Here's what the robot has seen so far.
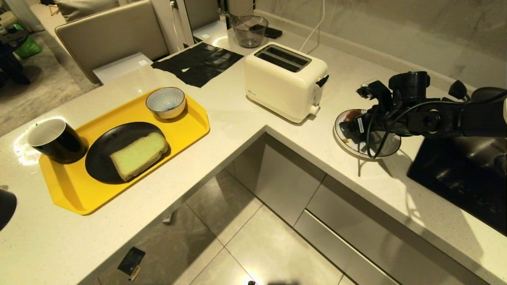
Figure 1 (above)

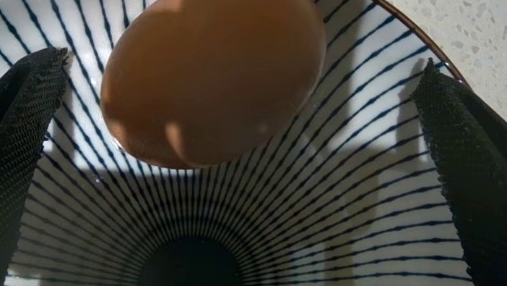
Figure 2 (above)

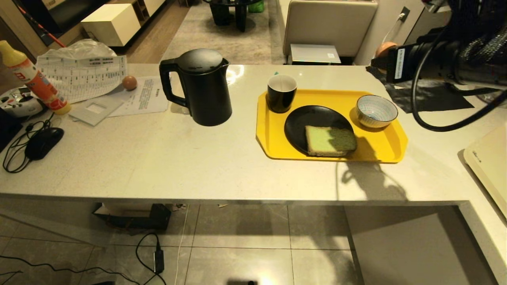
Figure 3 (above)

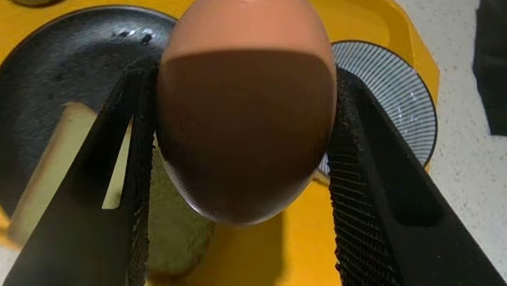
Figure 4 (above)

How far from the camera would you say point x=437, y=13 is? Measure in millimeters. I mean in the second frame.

The z-distance from the camera to point x=437, y=13 is 171 mm.

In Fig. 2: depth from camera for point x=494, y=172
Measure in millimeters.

Measured from the camera, point x=494, y=172 is 93 mm away.

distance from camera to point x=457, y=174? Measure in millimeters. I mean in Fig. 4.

The image puts point x=457, y=174 at a depth of 393 mm.

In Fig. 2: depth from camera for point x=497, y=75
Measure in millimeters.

As far as I can tell, point x=497, y=75 is 179 mm from the camera.

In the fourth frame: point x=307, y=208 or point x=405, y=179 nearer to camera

Weighing point x=307, y=208 against point x=405, y=179 for camera distance, the nearer is point x=405, y=179.

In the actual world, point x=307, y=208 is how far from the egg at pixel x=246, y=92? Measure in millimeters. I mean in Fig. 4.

The Euclidean distance from point x=307, y=208 to the egg at pixel x=246, y=92 measures 276 mm.

